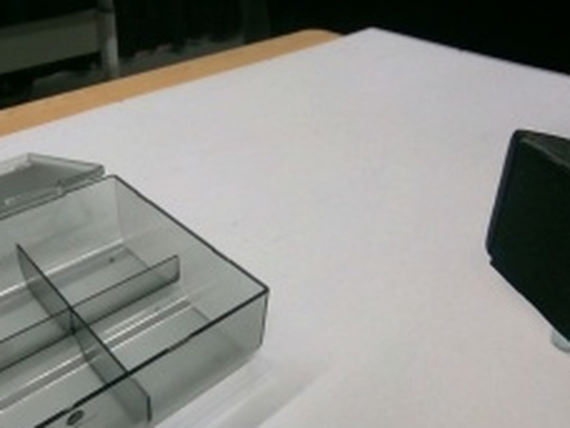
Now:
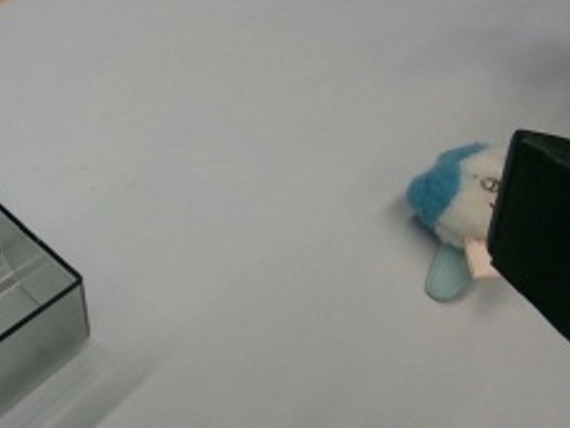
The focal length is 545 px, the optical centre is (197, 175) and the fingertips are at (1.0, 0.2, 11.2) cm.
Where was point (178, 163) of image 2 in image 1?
[317, 225]
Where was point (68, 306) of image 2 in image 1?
[248, 315]
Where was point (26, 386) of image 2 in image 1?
[208, 380]
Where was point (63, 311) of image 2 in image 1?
[241, 320]
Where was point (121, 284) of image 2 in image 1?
[276, 313]
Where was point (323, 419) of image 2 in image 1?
out of view
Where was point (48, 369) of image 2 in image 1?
[223, 371]
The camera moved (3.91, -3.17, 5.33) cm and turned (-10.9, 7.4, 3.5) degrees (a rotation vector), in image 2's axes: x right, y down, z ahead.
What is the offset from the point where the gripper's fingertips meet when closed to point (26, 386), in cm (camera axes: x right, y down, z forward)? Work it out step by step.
Match in image 1: (208, 380)
Lens distortion: small
Without the rotation = (208, 380) rotated by (10.9, -7.4, -3.5) degrees = (147, 270)
Disparity in x = 147 - 26 = 121 px
Pixels from centre = 147 - 197 = -50 px
Depth = (focal length * move right - pixels from centre * move ahead) / disparity = (545 * 3.91 - (-50) * 5.33) / 121 = (2130.95 - (-266.5)) / 121 = 2397.45 / 121 = 19.8 cm
Right of the camera = (x - centre x) * depth / focal length = (26 - 197) * 19.8 / 545 = -6.2 cm
Down from the camera = (y - centre y) * depth / focal length = (386 - 175) * 19.8 / 545 = 7.7 cm
From the fingertips = (right, down, depth) - fingertips = (-6.2, 7.7, 19.8) - (1.0, 0.2, 11.2) = (-7.2, 7.5, 8.6) cm
If I closed now, would that point be between the fingertips? no
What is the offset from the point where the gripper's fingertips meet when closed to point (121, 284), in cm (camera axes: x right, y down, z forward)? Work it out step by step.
Match in image 1: (276, 313)
Lens distortion: small
Without the rotation = (276, 313) rotated by (10.9, -7.4, -3.5) degrees = (209, 203)
Disparity in x = 209 - 121 = 88 px
Pixels from centre = 209 - 197 = 12 px
Depth = (focal length * move right - pixels from centre * move ahead) / disparity = (545 * 3.91 - 12 * 5.33) / 88 = (2130.95 - 63.96) / 88 = 2066.99 / 88 = 23.5 cm
Right of the camera = (x - centre x) * depth / focal length = (121 - 197) * 23.5 / 545 = -3.3 cm
Down from the camera = (y - centre y) * depth / focal length = (284 - 175) * 23.5 / 545 = 4.7 cm
From the fingertips = (right, down, depth) - fingertips = (-3.3, 4.7, 23.5) - (1.0, 0.2, 11.2) = (-4.3, 4.5, 12.3) cm
If I closed now, would that point be between the fingertips? no
